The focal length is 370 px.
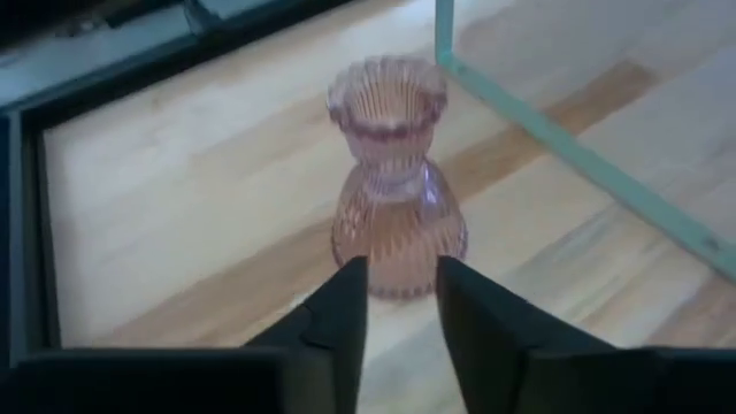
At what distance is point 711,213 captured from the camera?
0.210 meters

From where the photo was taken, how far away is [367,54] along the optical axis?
1.038 ft

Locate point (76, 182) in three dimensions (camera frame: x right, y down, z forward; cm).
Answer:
(-19.8, -2.0, 24.8)

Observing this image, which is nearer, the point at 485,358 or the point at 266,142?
the point at 485,358

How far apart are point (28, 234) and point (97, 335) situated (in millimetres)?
85

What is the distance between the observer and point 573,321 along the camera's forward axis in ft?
0.587

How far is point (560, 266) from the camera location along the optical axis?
0.195m

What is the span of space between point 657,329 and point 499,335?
0.161 m

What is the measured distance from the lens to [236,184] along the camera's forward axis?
0.241 meters

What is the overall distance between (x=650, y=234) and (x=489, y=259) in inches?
3.62

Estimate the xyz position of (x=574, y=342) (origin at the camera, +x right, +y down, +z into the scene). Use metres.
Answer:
(0.033, 0.021, 0.060)

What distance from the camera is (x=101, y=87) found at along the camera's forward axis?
0.296 m

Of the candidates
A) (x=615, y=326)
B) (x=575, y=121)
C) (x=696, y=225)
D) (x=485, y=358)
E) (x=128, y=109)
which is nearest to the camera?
(x=485, y=358)

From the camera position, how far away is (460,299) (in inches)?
3.32

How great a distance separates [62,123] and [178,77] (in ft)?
0.303

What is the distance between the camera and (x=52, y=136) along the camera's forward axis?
0.905 feet

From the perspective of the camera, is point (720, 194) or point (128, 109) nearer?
point (720, 194)
